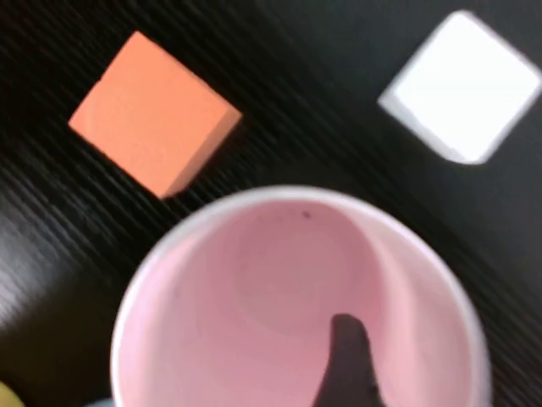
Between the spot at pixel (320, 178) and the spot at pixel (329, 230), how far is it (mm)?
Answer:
21 mm
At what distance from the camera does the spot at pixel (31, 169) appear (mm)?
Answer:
212 mm
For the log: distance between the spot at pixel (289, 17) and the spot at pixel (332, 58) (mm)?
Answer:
23 mm
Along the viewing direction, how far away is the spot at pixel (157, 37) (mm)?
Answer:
202 mm
